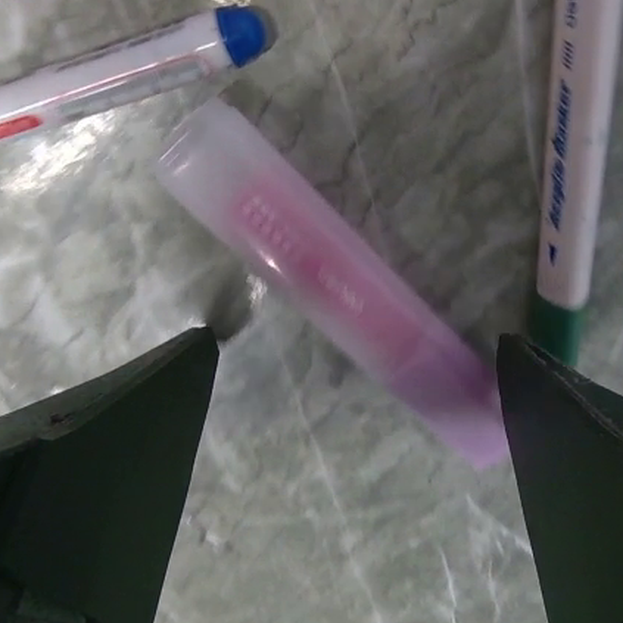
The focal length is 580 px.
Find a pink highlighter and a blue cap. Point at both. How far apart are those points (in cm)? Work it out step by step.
Pink highlighter: at (221, 168), depth ≈ 12.3 cm
Blue cap: at (248, 31), depth ≈ 11.2 cm
Offset across the image ≈ 2.6 cm
Depth offset = 12.3 − 11.2 = 1.1 cm
Distance = √(offset across the image² + depth offset²) = √(2.6² + 1.1²) = 2.8 cm
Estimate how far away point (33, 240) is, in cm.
14.0
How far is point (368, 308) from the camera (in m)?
0.135
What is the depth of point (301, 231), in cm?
12.8
